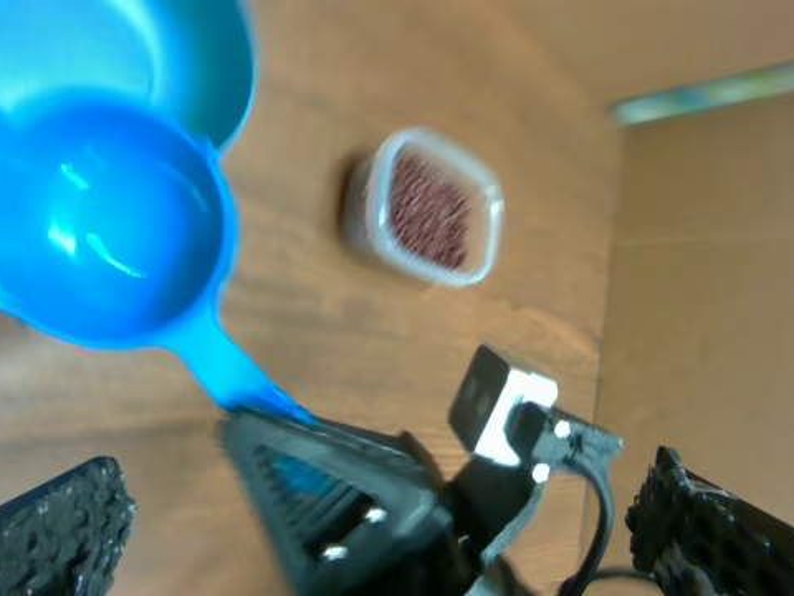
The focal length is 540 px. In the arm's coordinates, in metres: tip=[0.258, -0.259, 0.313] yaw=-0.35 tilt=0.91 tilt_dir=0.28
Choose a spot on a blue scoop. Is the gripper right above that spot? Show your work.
Blue scoop: at (100, 217)
Where the gripper would land: (5, 362)
Offset right in the image: about 0.000 m
Offset up in the image: about 0.067 m
Image right, in the arm's axes = (cos(yaw), sin(yaw)) = (cos(-0.35), sin(-0.35)) = (0.939, -0.343)
Image up, in the arm's axes = (-sin(yaw), cos(yaw)) = (0.343, 0.939)
Move = offset right * image right + offset up * image up = 0.000 * (0.939, -0.343) + 0.067 * (0.343, 0.939) = (0.023, 0.063) m
New position = tip + move = (0.258, -0.259) + (0.023, 0.063) = (0.281, -0.196) m
Length of the move = sqrt(0.023^2 + 0.063^2) = 0.067 m
Lined up (within 0.02 m)? 0.067 >= 0.02, so no
